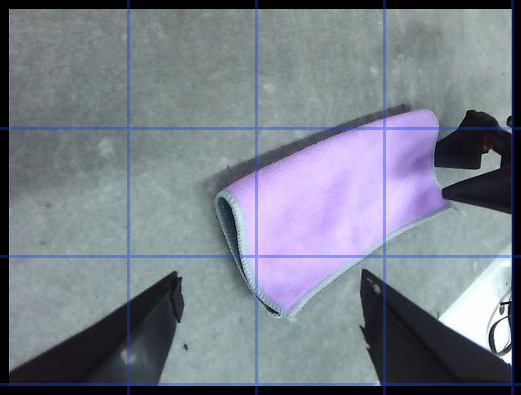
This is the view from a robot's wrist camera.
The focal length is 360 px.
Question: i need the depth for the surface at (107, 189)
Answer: 21.0 cm

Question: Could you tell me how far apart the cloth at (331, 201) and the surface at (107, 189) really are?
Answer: 16.7 cm

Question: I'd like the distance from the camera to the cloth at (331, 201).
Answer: 29.1 cm

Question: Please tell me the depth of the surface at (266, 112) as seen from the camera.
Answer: 27.5 cm

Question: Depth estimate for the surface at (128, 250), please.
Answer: 21.9 cm

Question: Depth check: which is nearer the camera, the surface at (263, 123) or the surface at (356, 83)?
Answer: The surface at (263, 123)

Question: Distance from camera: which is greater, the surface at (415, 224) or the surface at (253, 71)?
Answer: The surface at (415, 224)

